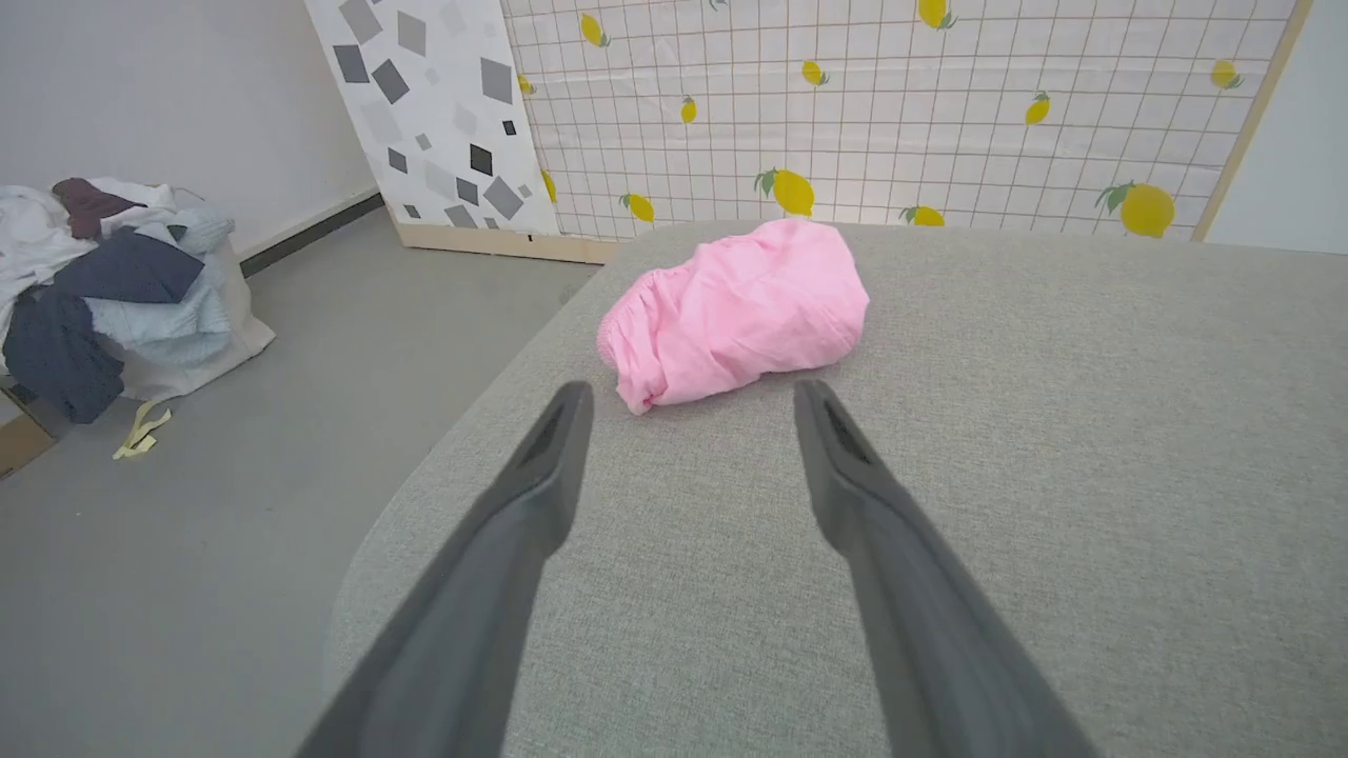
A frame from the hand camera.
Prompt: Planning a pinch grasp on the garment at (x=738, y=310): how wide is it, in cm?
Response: roughly 9.4 cm

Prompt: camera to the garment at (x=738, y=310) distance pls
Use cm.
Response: roughly 29.5 cm

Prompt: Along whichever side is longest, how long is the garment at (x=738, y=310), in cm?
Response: roughly 16.2 cm

